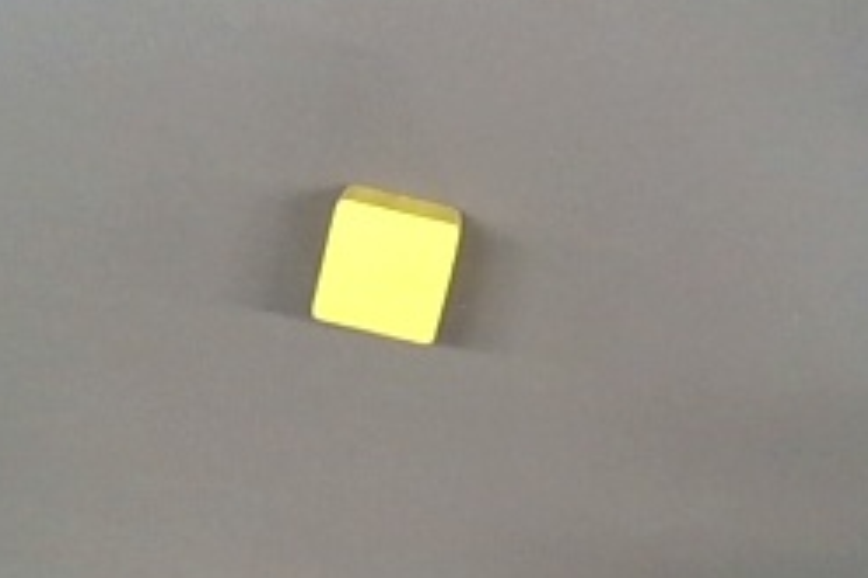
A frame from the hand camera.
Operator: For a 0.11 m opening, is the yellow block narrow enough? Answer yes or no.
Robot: yes
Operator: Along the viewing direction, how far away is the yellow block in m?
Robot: The yellow block lies at roughly 0.525 m from the camera.
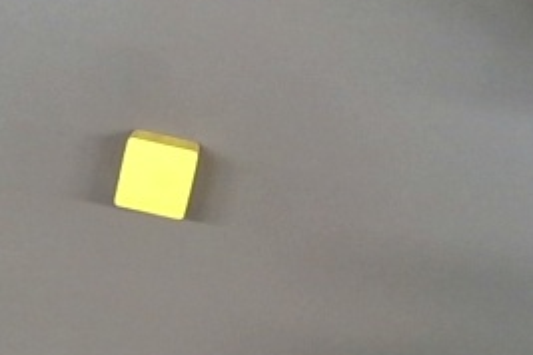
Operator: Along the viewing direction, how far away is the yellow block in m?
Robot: The yellow block lies at roughly 0.525 m from the camera.
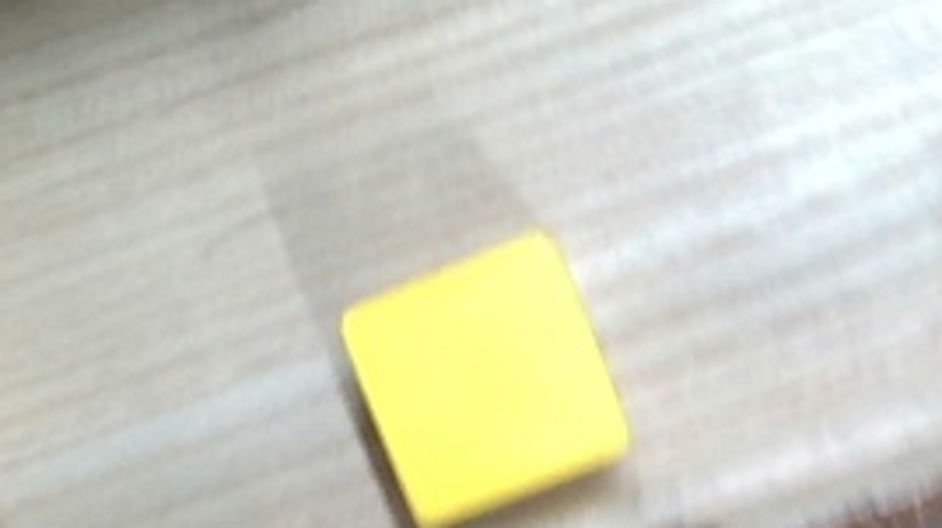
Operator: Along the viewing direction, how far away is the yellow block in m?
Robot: The yellow block lies at roughly 0.283 m from the camera.
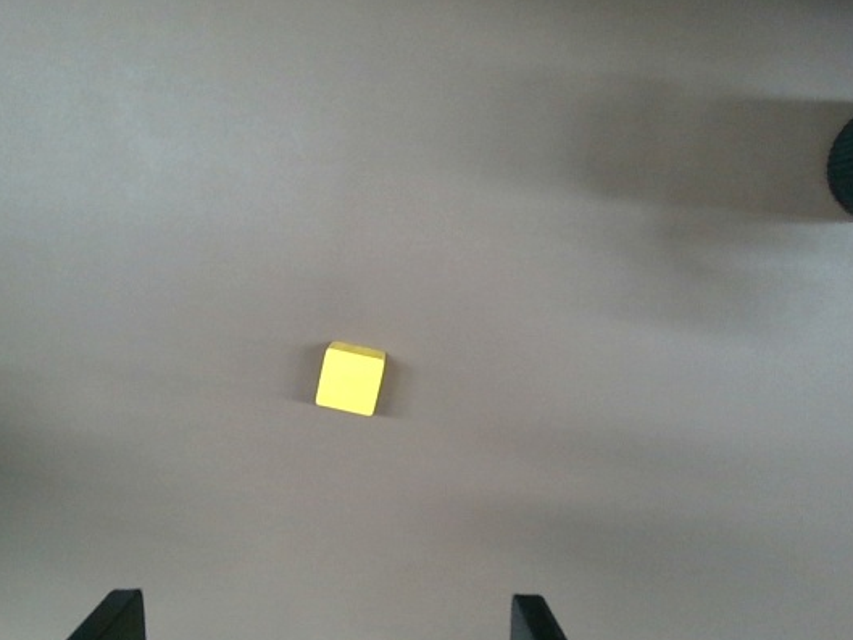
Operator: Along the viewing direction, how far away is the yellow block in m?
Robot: The yellow block lies at roughly 0.515 m from the camera.
